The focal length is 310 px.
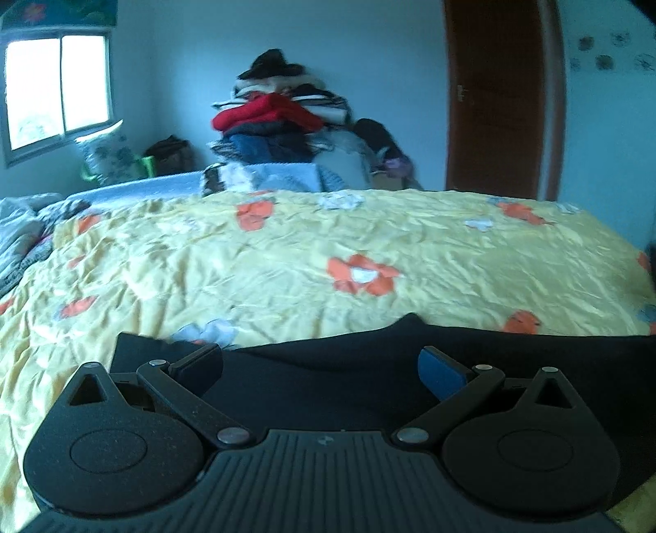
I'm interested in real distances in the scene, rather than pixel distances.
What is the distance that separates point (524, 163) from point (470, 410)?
8.885 ft

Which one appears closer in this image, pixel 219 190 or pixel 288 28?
pixel 219 190

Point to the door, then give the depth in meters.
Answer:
[496,99], 1.839 meters

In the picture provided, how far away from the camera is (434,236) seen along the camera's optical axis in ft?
1.549

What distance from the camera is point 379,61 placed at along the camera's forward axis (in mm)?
1931

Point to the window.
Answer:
[58,90]

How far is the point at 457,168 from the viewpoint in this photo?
2.194 m

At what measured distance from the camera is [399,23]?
5.712 ft

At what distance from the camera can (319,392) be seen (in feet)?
0.707

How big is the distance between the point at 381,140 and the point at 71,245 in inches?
82.36

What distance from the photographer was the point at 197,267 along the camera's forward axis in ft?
1.393

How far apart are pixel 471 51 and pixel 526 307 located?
2.425 metres

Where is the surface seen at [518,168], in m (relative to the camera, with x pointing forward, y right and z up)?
(2.060, 1.596, 0.876)

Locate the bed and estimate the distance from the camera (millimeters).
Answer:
(287, 263), 423 millimeters

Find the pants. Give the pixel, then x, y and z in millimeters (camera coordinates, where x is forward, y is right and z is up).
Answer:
[369,381], at (218, 33, -81)

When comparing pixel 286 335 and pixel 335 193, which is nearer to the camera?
pixel 286 335

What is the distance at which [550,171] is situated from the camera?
1194mm

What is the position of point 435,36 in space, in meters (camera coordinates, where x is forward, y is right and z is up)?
(1.747, 0.861, 1.873)

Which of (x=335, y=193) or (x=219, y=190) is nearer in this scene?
(x=335, y=193)

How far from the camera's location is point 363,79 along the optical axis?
2027 millimetres

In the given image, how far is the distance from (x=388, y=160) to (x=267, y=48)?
138.8 cm
